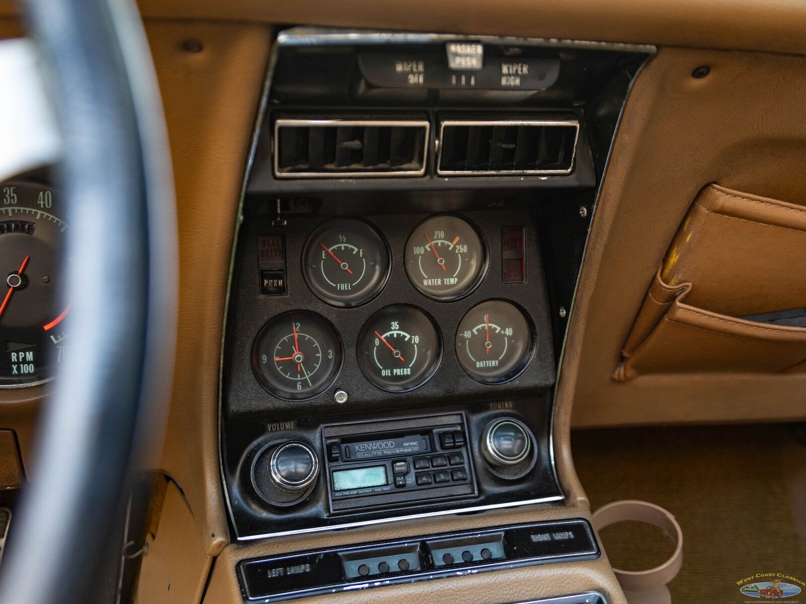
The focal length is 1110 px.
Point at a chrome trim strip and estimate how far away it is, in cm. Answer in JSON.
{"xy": [419, 40], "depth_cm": 76.5}
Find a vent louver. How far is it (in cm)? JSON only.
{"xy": [350, 148], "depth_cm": 83.5}
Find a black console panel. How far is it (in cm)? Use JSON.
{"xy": [409, 286], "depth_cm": 93.8}
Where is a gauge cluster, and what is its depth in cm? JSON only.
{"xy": [385, 312], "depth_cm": 94.3}
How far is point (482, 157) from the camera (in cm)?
86.9
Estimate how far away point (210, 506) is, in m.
0.871
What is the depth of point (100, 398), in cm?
50.5
